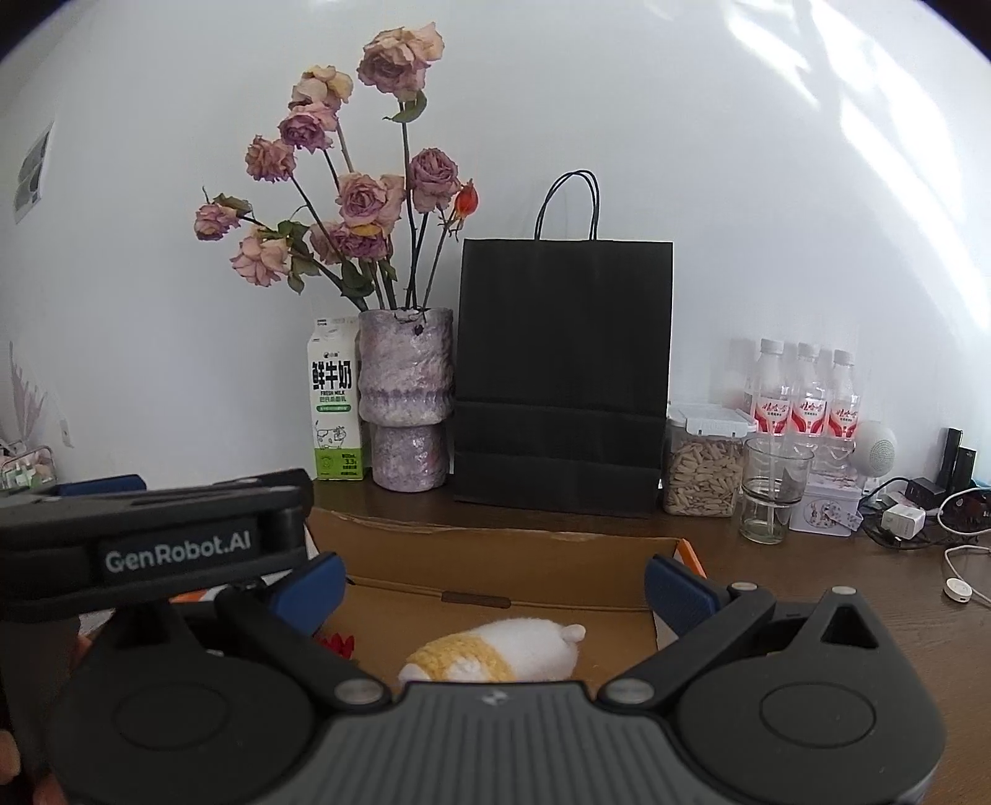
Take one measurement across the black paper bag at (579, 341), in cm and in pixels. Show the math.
Physical span ≈ 24.5 cm
Edge pixels: (458, 335), (669, 347)
Span in the image = sqrt((669 - 458)^2 + (347 - 335)^2) = 211 px
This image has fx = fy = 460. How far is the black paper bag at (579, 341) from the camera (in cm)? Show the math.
Distance from the camera = focal length * physical span / span in the image = 460 * 24.5 / 211 = 53.4 cm
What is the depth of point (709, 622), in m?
0.07
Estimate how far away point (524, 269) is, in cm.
51.2
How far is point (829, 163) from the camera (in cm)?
44.5
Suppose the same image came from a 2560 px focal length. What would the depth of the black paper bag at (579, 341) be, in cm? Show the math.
Distance from the camera = focal length * physical span / span in the image = 2560 * 24.5 / 211 = 297.3 cm
